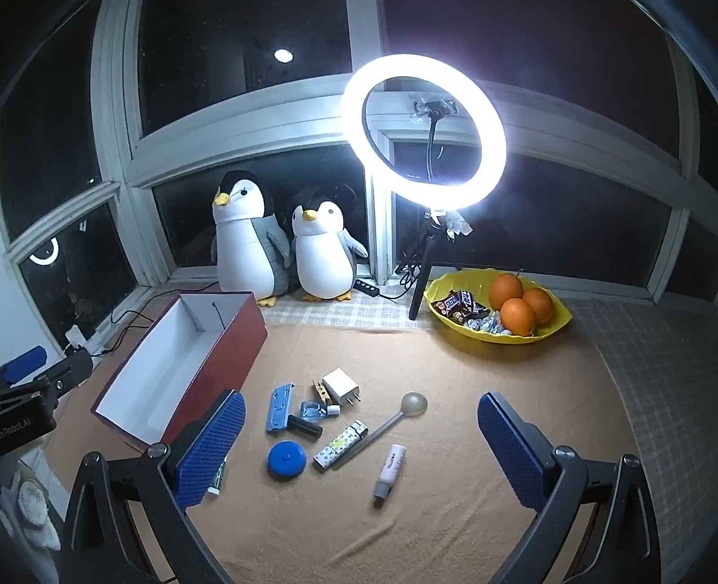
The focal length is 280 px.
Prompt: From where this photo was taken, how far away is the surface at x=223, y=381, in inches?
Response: about 14 in

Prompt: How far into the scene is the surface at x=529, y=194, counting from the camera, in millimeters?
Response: about 482 mm

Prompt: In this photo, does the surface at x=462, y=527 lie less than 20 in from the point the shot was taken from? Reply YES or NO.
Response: YES

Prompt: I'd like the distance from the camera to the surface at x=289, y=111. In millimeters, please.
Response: about 408 mm

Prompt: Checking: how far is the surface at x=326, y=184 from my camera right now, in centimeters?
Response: about 56 cm

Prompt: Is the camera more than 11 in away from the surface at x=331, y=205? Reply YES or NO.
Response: YES

